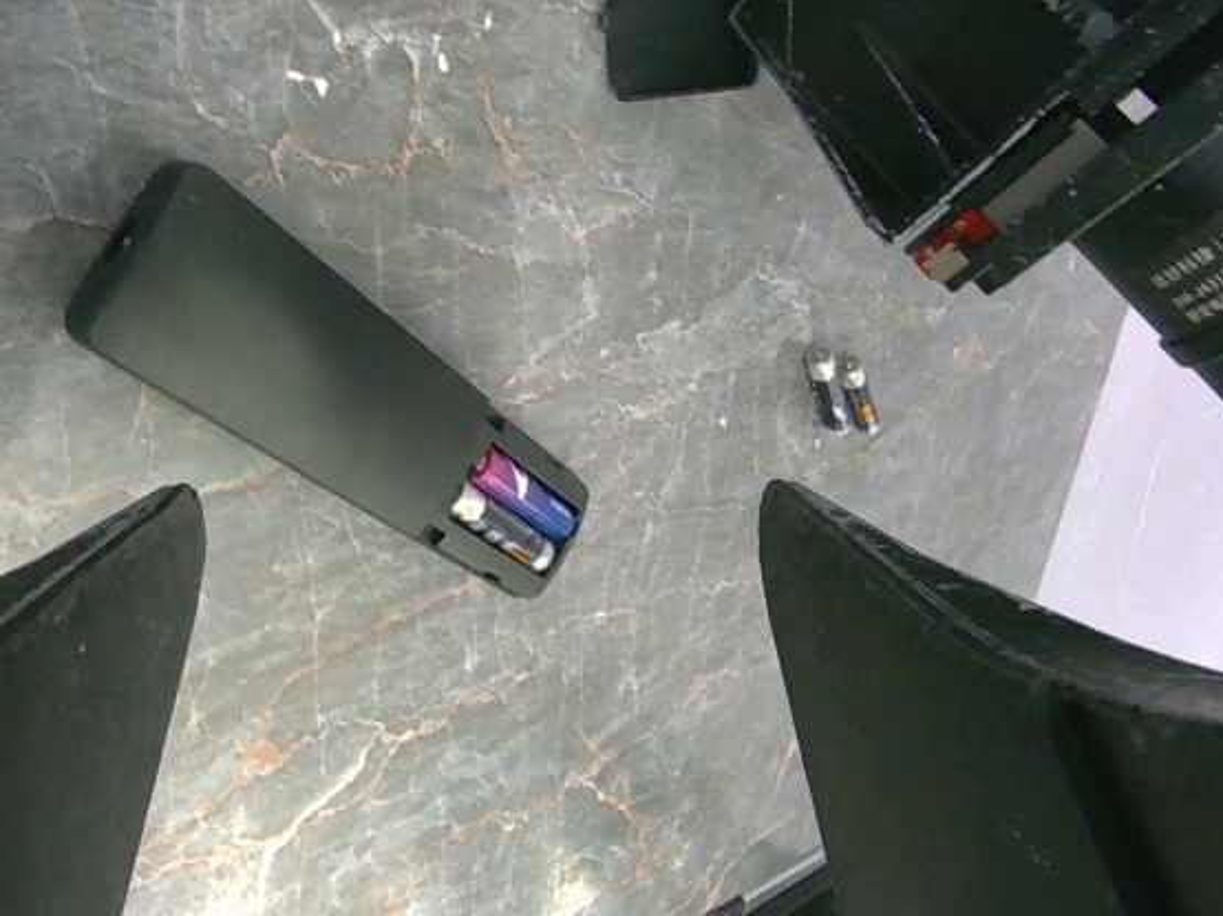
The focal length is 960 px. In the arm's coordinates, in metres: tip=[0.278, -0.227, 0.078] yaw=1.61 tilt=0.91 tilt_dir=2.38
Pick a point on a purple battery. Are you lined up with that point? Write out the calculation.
Purple battery: at (500, 475)
Spot straight below the gripper: (285, 420)
Gap right in the image ~ 0.060 m
Gap up in the image ~ -0.029 m
Image right, in the arm's axes = (cos(yaw), sin(yaw)) = (cos(1.61), sin(1.61)) = (-0.039, 0.999)
Image up, in the arm's axes = (-sin(yaw), cos(yaw)) = (-0.999, -0.039)
Move = gap right * image right + gap up * image up = 0.060 * (-0.039, 0.999) + (-0.029) * (-0.999, -0.039) = (0.027, 0.061) m
Target = tip + move = (0.278, -0.227) + (0.027, 0.061) = (0.305, -0.166) m
Length of the move = sqrt(0.027**2 + 0.061**2) = 0.067 m
Lined up (within 0.02 m)? 0.067 >= 0.02, so no
